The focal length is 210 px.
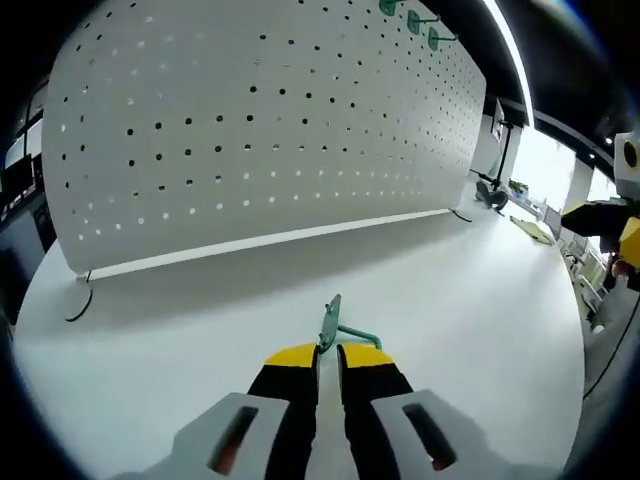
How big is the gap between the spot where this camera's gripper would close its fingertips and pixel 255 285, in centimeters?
7.2

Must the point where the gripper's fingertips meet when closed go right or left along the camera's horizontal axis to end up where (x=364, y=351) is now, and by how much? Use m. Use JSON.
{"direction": "right", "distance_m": 0.021}

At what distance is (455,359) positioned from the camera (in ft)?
0.41

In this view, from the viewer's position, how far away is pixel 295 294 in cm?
16.7

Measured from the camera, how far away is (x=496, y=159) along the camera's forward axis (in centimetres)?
139.1

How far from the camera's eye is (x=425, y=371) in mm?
116

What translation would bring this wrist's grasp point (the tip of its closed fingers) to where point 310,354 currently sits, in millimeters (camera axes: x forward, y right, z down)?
(-36, -4, 0)

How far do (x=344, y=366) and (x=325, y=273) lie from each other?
120mm

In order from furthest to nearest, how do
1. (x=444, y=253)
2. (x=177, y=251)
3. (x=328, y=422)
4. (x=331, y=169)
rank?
(x=444, y=253) → (x=331, y=169) → (x=177, y=251) → (x=328, y=422)

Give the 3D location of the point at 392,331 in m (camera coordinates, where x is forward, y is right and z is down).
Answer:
(0.146, 0.051, 0.066)

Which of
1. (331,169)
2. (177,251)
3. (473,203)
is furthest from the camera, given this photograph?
(473,203)

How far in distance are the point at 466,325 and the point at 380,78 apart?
0.27m

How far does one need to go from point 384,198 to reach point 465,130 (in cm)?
27.1

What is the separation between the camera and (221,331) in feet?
0.41

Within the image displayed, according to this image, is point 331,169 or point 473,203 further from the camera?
point 473,203

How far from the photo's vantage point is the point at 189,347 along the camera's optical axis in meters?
0.11

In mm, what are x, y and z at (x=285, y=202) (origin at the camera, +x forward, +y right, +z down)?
(208, -40, -43)

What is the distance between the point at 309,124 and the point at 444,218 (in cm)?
35.4

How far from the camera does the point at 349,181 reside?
0.780 ft

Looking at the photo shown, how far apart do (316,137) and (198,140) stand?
4.31 inches

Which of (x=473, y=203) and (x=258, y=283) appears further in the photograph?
(x=473, y=203)

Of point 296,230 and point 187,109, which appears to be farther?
point 296,230

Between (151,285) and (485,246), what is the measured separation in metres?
0.49

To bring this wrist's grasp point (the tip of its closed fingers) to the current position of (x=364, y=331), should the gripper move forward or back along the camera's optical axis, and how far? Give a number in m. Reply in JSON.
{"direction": "forward", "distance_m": 0.020}

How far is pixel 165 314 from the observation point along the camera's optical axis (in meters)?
0.12

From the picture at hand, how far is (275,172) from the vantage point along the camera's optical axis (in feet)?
0.61

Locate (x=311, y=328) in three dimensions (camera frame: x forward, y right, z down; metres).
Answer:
(0.141, -0.010, 0.059)
